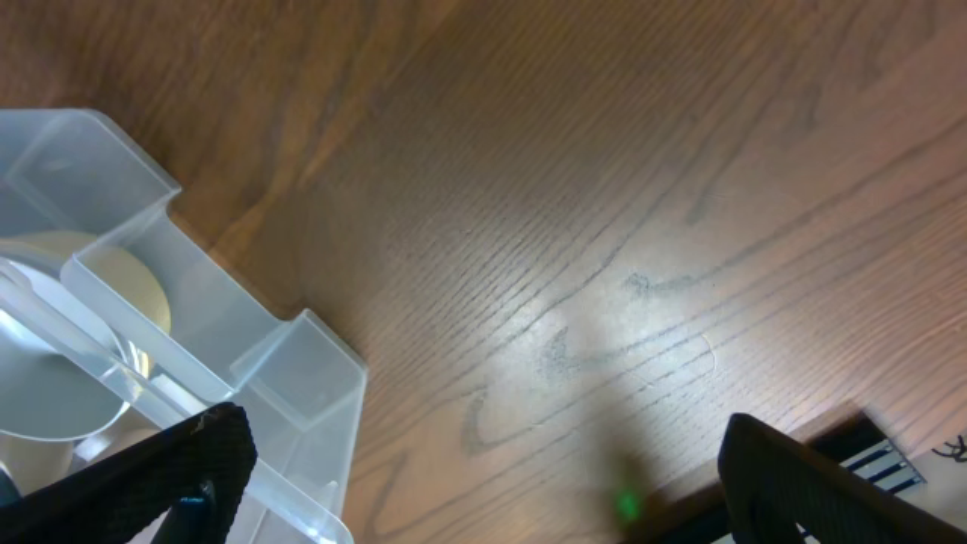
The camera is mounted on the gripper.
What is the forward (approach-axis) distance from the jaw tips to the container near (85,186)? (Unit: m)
approximately 0.208 meters

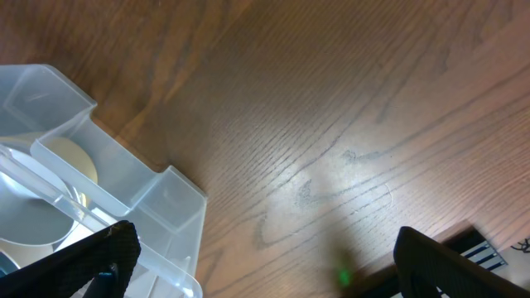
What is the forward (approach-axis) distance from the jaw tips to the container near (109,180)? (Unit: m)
approximately 0.209 meters

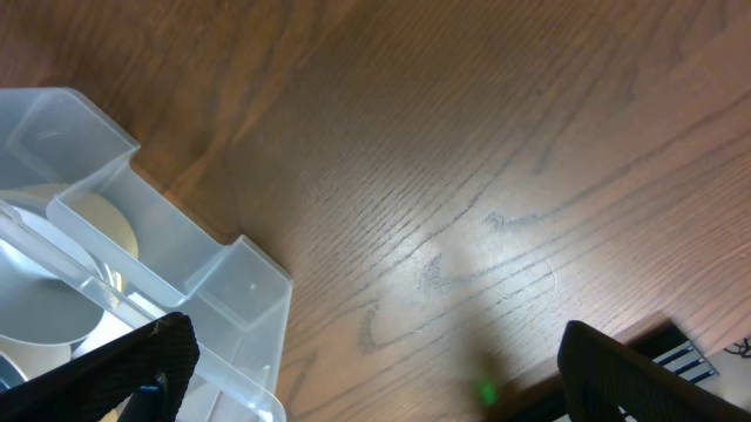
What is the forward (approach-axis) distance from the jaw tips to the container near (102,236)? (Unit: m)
approximately 0.116 meters

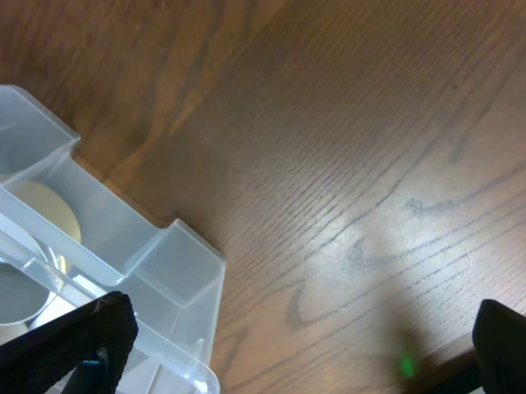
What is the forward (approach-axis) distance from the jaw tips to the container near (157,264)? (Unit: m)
approximately 0.209 meters

